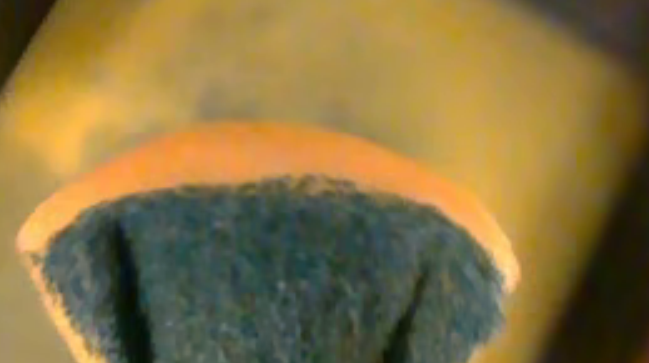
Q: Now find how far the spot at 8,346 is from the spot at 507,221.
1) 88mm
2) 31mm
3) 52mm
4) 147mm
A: 4
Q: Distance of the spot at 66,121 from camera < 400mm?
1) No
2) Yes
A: 2
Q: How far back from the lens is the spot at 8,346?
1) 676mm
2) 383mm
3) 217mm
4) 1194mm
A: 3
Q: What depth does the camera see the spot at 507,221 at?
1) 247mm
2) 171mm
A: 1
